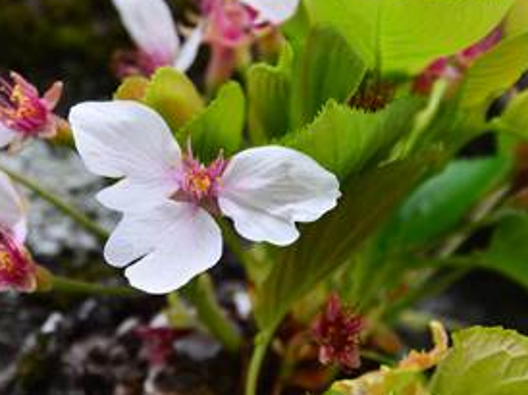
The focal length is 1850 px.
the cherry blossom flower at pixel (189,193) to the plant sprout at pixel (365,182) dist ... 27 mm
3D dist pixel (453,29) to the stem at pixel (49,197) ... 69 mm
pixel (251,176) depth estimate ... 259 mm
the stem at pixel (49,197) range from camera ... 291 mm
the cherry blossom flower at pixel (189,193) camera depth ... 263 mm
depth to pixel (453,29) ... 266 mm
